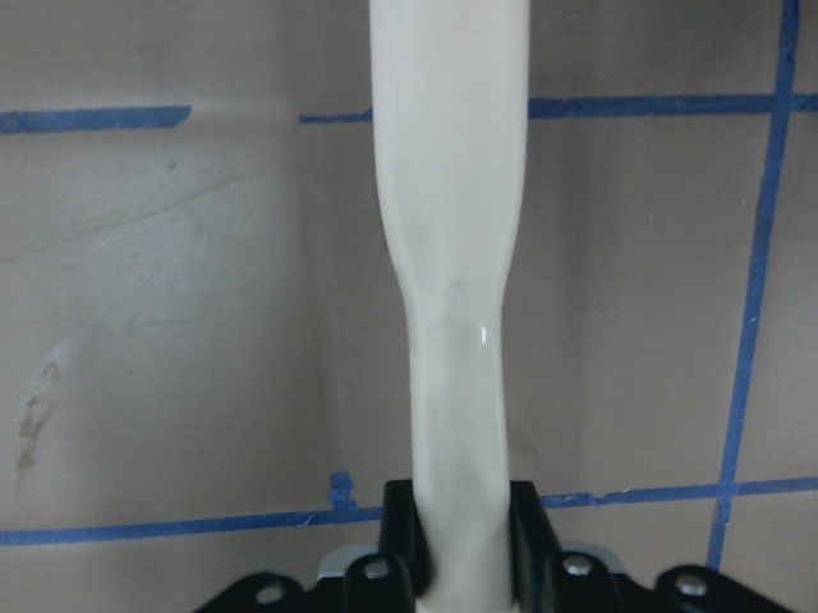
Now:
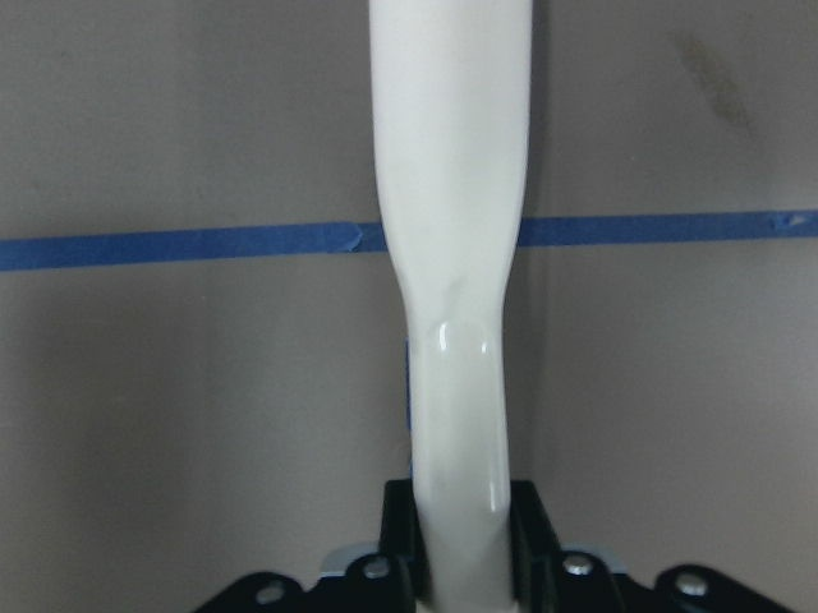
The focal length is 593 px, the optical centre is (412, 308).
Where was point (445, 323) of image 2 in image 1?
moved
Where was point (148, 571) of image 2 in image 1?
out of view
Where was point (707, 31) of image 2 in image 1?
hidden
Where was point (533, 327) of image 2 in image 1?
hidden
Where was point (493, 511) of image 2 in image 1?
moved
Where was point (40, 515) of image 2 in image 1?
out of view
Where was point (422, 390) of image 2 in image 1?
moved
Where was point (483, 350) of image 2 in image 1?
moved
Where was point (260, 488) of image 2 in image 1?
out of view
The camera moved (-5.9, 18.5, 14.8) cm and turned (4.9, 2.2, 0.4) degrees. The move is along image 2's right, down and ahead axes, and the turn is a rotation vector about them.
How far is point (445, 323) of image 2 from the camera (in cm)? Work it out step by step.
Match in image 1: it moved, so can't triangulate
Depth ≈ 14.0 cm
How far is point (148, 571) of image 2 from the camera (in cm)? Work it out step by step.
Match in image 1: out of view, so can't triangulate
Depth ≈ 21.5 cm
